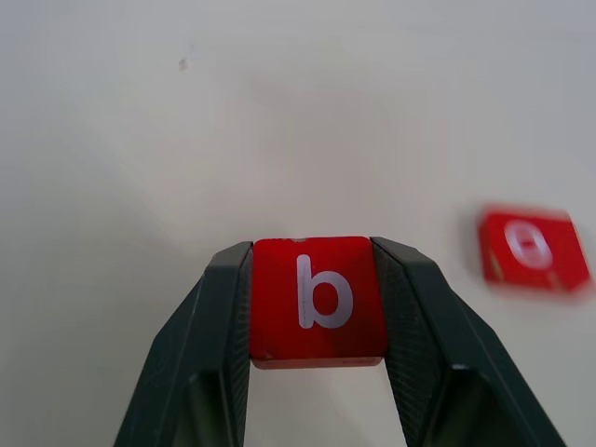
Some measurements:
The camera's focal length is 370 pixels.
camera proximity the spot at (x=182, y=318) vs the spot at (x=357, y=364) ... the spot at (x=182, y=318)
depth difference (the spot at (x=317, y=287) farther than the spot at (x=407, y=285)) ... 2.1 cm
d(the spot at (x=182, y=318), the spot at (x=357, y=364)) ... 4.5 cm
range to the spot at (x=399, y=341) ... 7.6 cm
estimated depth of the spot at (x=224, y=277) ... 7.4 cm
